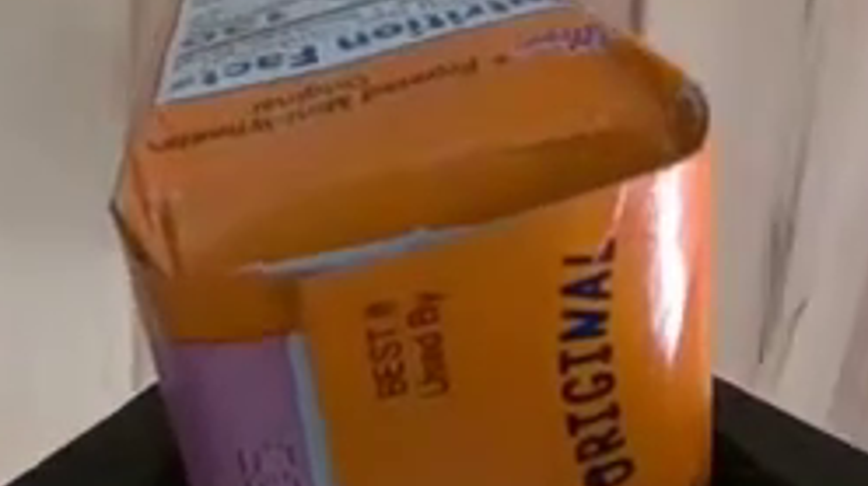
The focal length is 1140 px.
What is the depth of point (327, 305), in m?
0.071
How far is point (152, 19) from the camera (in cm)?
21.0
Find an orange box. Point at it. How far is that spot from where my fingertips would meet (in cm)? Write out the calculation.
Where the fingertips would meet: at (451, 404), depth ≈ 10.9 cm
Orange box: at (414, 180), depth ≈ 7.1 cm
Ahead = object depth - fingertip depth = 7.1 - 10.9 = -3.8 cm
Right of the fingertips ≈ -0.6 cm
Down from the fingertips ≈ -2.0 cm
Straight-line distance = √(ahead² + right² + down²) = √((-3.8)² + (-0.6)² + (-2.0)²) = 4.3 cm
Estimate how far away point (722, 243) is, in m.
0.234
